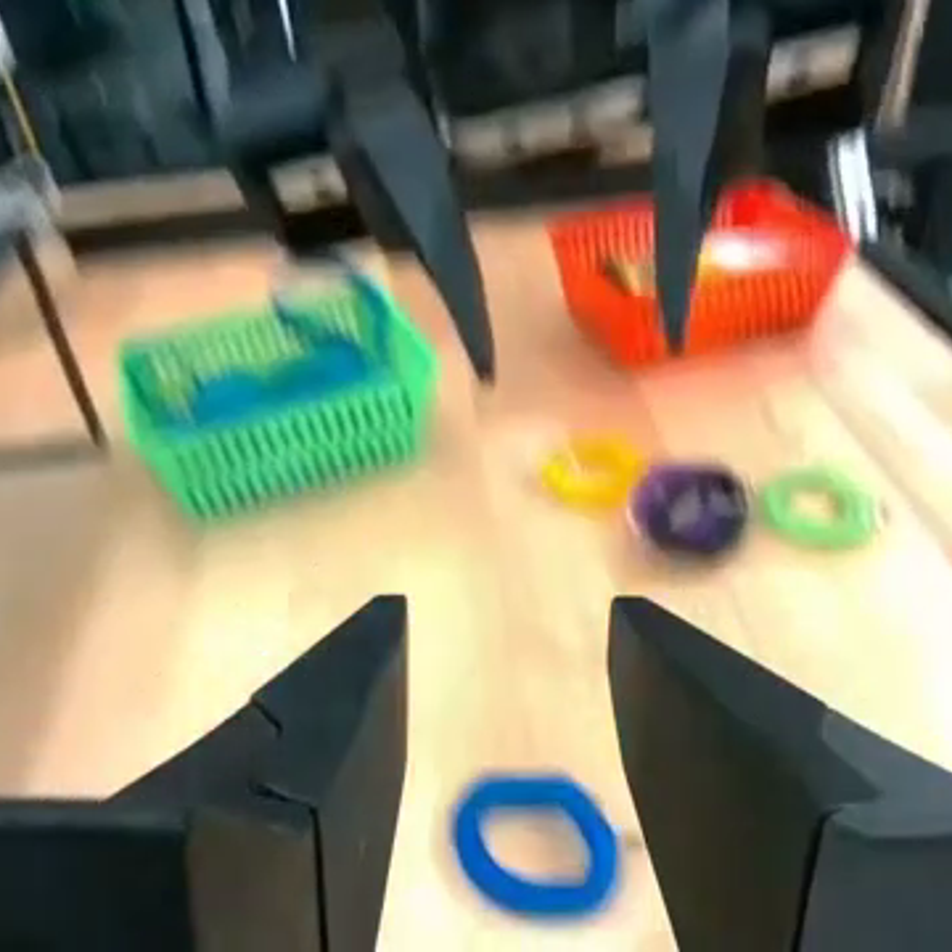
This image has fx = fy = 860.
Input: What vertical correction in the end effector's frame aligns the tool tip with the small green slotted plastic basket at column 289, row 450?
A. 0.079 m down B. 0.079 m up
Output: A
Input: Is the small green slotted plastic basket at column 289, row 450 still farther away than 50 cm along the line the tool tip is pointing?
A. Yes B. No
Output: B
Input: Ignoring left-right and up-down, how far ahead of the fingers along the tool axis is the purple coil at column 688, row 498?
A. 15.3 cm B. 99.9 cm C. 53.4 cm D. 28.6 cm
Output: D
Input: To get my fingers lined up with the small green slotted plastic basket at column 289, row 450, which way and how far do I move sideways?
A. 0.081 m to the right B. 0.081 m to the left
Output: B
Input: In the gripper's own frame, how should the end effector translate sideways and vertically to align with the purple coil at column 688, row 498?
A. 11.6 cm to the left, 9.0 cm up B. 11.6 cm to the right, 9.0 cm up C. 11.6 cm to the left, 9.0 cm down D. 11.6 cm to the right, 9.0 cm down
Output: D
